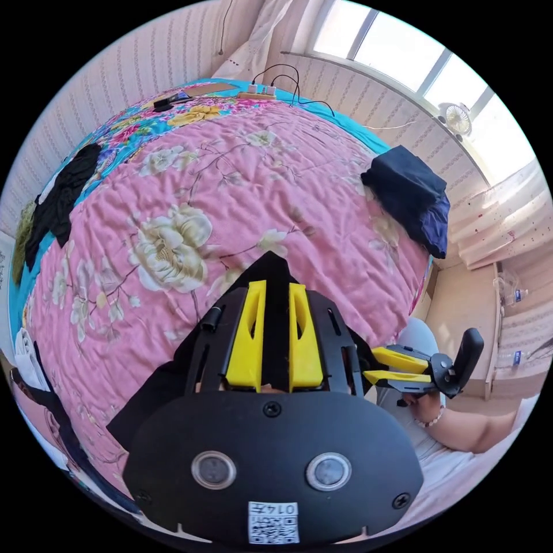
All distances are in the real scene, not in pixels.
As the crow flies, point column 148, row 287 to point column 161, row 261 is 0.047 meters.
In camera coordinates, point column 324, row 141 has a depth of 0.379 meters.
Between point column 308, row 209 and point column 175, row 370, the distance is 0.341 meters.
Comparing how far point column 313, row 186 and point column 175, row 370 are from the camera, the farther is point column 313, row 186.
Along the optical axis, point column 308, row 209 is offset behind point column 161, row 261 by 0.055 meters.
